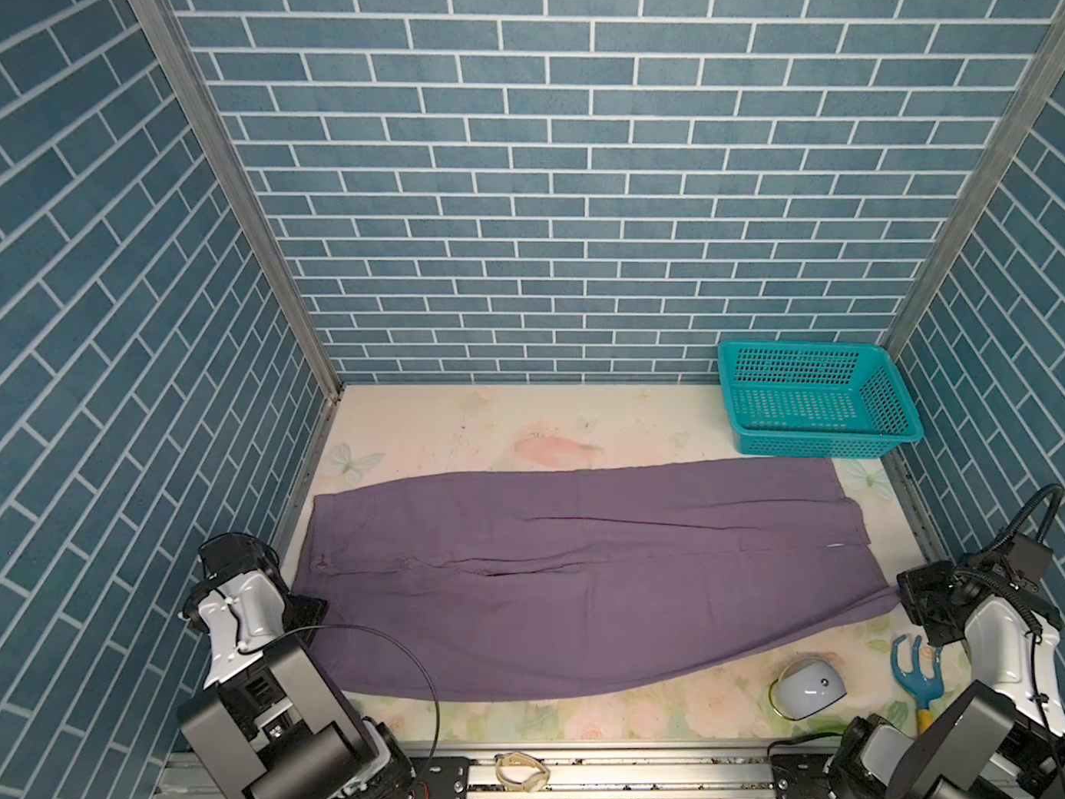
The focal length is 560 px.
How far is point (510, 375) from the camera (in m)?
1.261
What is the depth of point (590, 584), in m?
0.928
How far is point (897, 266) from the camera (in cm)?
105.5
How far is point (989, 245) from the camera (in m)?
0.925
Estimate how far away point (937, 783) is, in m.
0.434
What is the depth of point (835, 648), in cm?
87.8
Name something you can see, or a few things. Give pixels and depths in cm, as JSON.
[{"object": "teal plastic mesh basket", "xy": [778, 399], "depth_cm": 121.7}]
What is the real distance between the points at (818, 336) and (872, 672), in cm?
65.4
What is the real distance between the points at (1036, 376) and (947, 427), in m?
0.211
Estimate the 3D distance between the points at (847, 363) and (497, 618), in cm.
87.8
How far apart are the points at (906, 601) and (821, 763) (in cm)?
24.8
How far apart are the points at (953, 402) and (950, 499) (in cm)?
17.5
